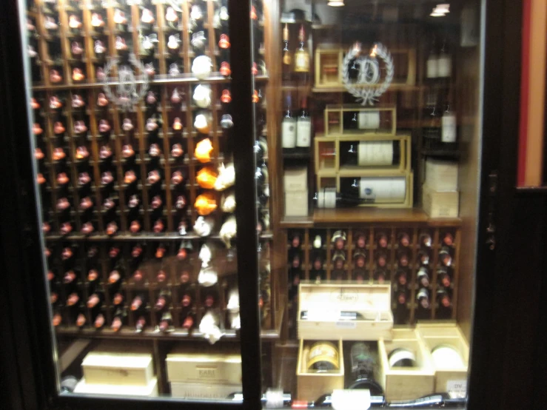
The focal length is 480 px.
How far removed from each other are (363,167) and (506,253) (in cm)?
73

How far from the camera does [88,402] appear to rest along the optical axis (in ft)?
5.80

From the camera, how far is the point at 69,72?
184cm

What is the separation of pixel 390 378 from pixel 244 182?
0.96 meters

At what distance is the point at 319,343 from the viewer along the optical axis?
79.7 inches

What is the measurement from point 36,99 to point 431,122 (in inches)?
62.8

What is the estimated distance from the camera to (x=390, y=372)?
72.0 inches

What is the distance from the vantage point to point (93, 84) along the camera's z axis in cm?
184

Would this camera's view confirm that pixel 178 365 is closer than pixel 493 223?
No

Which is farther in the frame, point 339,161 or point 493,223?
point 339,161

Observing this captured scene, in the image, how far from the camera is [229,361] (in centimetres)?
193

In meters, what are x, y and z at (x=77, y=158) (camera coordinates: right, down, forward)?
(-0.77, -0.19, 1.88)

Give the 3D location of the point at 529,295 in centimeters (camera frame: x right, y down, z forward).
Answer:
(81, 29, 151)

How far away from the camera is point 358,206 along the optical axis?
82.5 inches

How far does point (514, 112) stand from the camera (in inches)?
56.2

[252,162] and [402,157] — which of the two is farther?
[402,157]

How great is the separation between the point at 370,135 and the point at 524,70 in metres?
0.71

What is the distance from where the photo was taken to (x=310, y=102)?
2.03m

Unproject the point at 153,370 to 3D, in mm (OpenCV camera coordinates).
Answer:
(-502, 693, 1993)

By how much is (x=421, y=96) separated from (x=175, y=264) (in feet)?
4.05

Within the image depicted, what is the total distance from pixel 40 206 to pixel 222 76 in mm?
822
